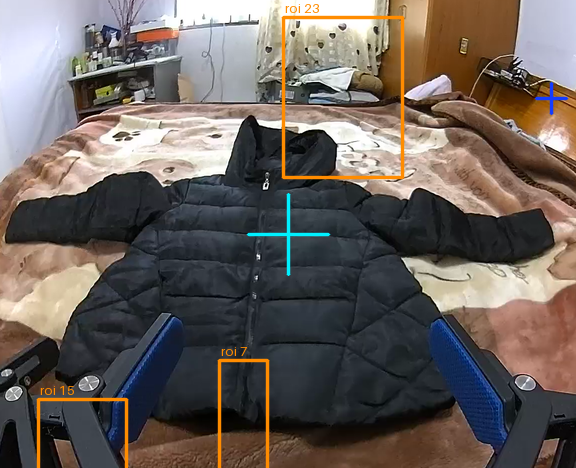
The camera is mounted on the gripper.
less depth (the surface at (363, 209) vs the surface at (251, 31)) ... surface at (363, 209)
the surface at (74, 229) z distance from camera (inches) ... 20
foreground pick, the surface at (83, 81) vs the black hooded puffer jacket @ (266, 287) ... black hooded puffer jacket @ (266, 287)
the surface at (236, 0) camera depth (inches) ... 65
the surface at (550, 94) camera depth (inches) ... 32
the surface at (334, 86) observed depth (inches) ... 68
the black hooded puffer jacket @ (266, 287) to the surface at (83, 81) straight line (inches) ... 83
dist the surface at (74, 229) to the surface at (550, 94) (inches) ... 64
